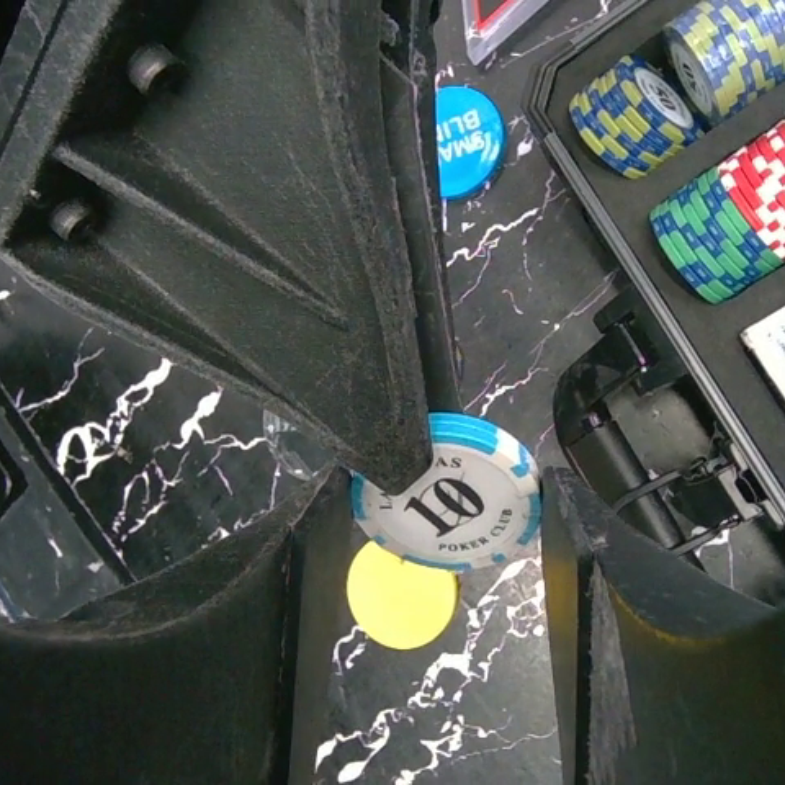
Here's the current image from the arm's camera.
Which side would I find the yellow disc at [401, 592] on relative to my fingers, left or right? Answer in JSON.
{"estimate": "left"}

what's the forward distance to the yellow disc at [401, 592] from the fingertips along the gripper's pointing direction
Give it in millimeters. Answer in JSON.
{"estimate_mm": 52}

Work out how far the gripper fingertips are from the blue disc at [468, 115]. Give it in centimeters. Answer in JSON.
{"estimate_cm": 21}

